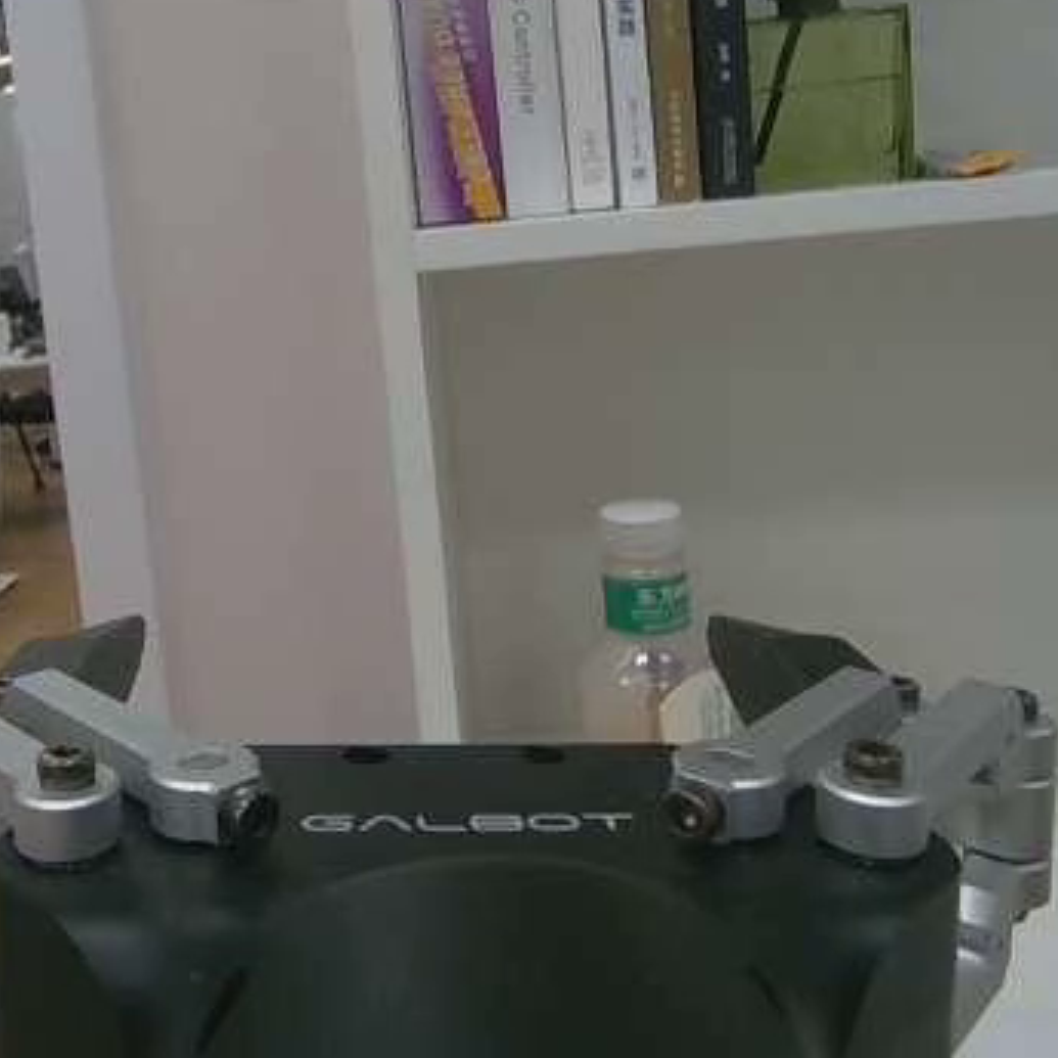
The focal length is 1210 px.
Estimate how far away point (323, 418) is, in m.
0.80
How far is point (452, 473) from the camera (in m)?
0.77
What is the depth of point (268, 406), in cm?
80.5
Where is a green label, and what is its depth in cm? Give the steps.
Pixel: (645, 605)
Endpoints: (606, 607), (689, 603)
Apparent size = √((689 - 606)² + (607 - 603)²) = 83 px
Physical size ≈ 3.9 cm
Distance = focal length · physical size / apparent size = 1210 · 3.9 / 83 = 56.9 cm
